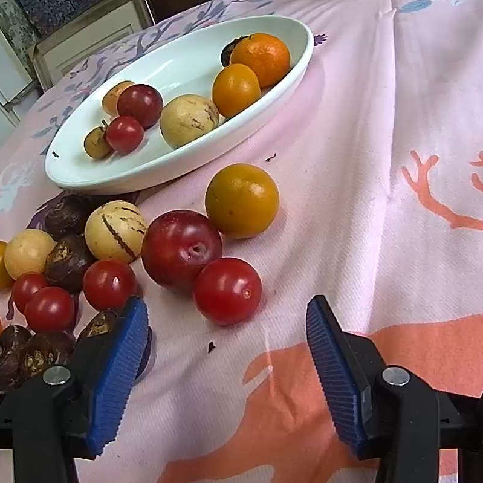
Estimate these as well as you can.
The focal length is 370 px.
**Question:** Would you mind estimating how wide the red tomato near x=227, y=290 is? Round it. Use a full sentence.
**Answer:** For the red tomato near x=227, y=290, the width is 3 cm.

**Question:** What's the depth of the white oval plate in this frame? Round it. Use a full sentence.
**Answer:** The range from the camera to the white oval plate is 39 cm.

